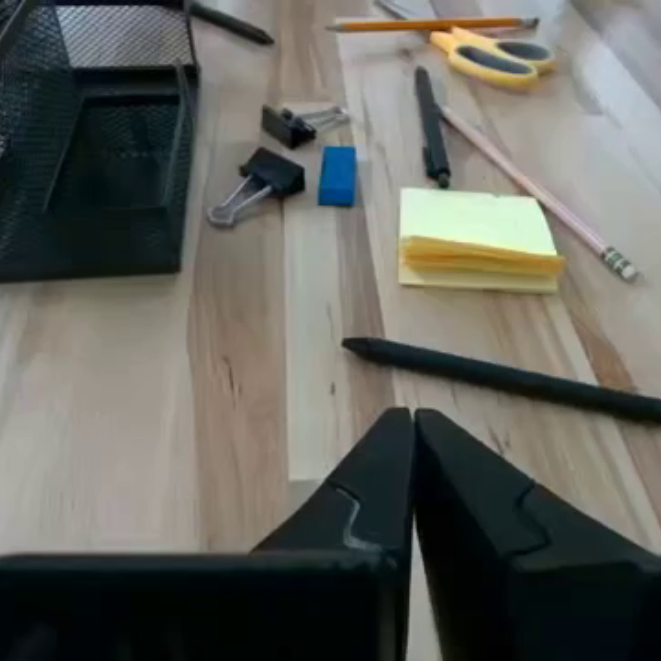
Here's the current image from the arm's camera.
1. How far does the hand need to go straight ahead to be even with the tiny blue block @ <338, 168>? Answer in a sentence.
Ignoring sideways offset, the tiny blue block @ <338, 168> is ahead of the fingertips along the approach axis by 10.0 in.
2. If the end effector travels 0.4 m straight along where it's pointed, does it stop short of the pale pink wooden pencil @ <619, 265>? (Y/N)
N
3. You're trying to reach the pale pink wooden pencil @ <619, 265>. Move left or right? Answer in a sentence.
Horizontally, the pale pink wooden pencil @ <619, 265> is offset from the gripper to the right.
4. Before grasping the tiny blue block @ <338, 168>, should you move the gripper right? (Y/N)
N
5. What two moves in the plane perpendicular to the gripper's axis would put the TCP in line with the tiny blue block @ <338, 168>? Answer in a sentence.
To center the tiny blue block @ <338, 168> on the tool axis, the gripper moves 1.1 in left and 1.2 in up.
